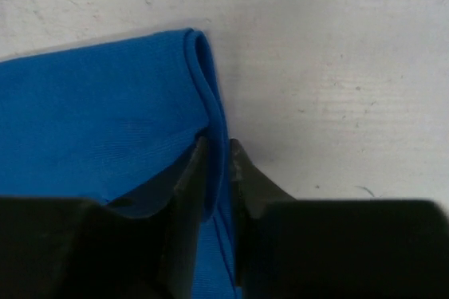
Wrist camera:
Question: How far the fingers are from the cloth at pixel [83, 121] (centimetres)? A rough figure will do. Answer in JSON.
Answer: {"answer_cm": 8}

